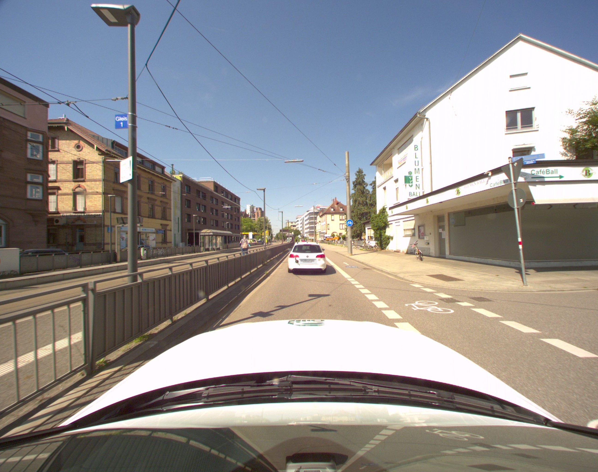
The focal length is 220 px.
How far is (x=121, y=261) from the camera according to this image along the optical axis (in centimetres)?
1662

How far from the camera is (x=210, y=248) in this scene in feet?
106

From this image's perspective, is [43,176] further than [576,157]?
Yes

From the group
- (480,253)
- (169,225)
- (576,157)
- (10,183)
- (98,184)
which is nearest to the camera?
(480,253)

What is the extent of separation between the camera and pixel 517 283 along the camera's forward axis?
6.78 meters

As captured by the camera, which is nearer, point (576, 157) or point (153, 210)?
point (576, 157)

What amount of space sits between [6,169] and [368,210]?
45.7 m

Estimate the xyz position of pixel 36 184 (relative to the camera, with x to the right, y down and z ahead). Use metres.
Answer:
(-22.95, -4.26, 19.27)

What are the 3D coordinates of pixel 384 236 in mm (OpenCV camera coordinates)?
(8560, 177, 23424)

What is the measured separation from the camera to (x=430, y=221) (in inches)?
610

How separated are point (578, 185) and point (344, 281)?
8.46 meters

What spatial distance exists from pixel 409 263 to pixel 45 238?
98.8 ft

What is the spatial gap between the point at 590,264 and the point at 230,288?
47.0ft

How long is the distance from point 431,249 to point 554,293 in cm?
1023

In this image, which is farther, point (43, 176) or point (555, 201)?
point (43, 176)

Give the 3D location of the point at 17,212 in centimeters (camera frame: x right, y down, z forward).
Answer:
(-2318, -174, 1818)

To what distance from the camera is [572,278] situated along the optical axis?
6.86 meters

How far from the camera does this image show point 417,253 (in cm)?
1454

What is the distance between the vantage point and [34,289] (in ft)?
29.1

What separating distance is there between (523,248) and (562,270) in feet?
5.54

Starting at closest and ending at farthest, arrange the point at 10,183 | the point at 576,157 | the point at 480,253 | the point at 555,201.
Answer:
the point at 555,201 < the point at 480,253 < the point at 576,157 < the point at 10,183

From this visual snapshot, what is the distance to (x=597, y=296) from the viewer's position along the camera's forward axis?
5140mm

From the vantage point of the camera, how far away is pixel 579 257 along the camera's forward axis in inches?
375
